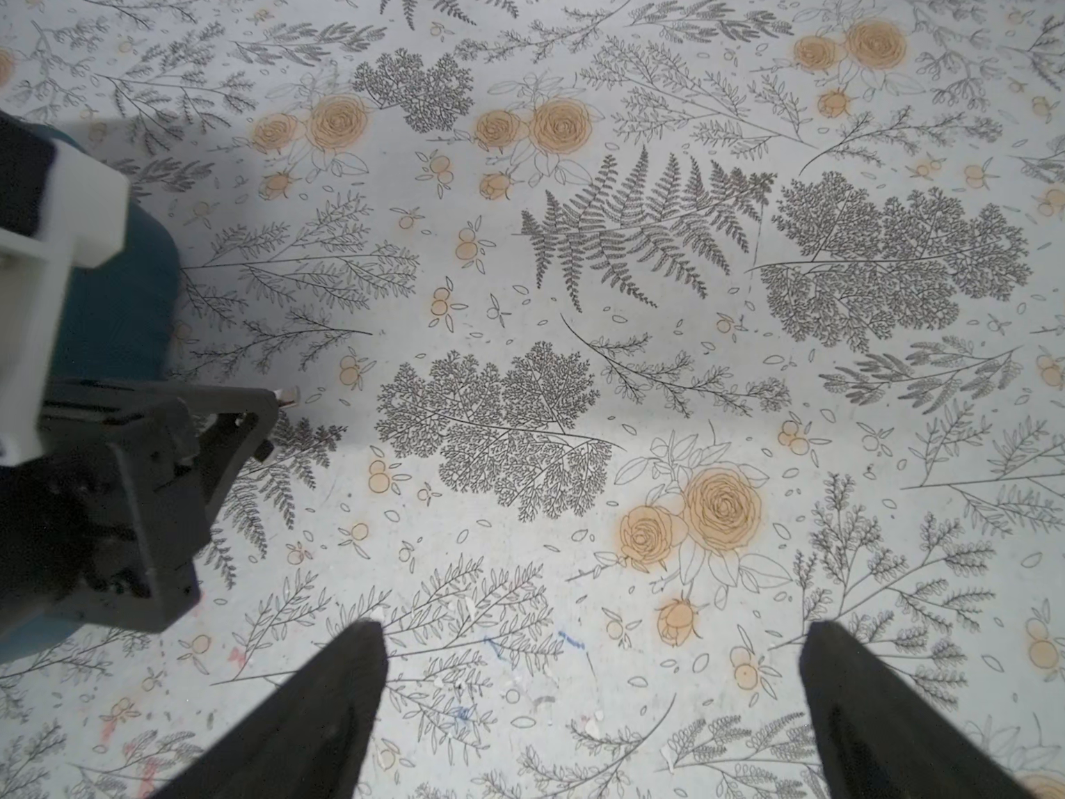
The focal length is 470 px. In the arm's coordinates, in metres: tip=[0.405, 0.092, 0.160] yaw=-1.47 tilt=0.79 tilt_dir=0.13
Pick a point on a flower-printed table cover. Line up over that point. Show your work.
Flower-printed table cover: at (708, 281)
Spot straight below the gripper: (604, 592)
Error right in the picture: about 0.061 m
Error up in the picture: about 0.155 m
Picture right, in the arm's axes = (cos(yaw), sin(yaw)) = (cos(-1.47), sin(-1.47)) = (0.101, -0.995)
Picture up, in the arm's axes = (-sin(yaw), cos(yaw)) = (0.995, 0.101)
Move = error right * picture right + error up * picture up = 0.061 * (0.101, -0.995) + 0.155 * (0.995, 0.101) = (0.160, -0.045) m
Target = tip + move = (0.405, 0.092) + (0.160, -0.045) = (0.565, 0.047) m
Length of the move = sqrt(0.160^2 + (-0.045)^2) = 0.166 m
Already lined up (within 0.02 m)? 0.166 >= 0.02, so no
